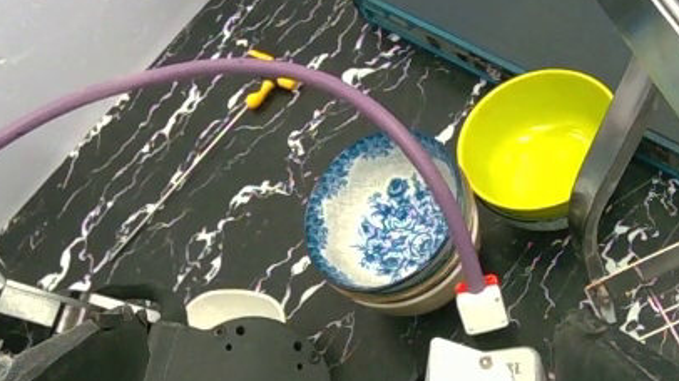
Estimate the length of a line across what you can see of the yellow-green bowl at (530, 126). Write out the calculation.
Physical size ≈ 10.4 cm
Opposite edges: (498, 208), (553, 71)
Apparent size = √((553 - 498)² + (208 - 71)²) = 148 px
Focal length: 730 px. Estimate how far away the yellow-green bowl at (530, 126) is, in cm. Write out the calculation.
Distance = focal length · physical size / apparent size = 730 · 10.4 / 148 = 51.3 cm
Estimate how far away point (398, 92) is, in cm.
66.3
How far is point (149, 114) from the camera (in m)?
0.782
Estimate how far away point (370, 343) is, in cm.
55.3
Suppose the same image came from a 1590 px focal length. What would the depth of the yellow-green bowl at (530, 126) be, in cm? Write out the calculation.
Distance = focal length · physical size / apparent size = 1590 · 10.4 / 148 = 111.7 cm
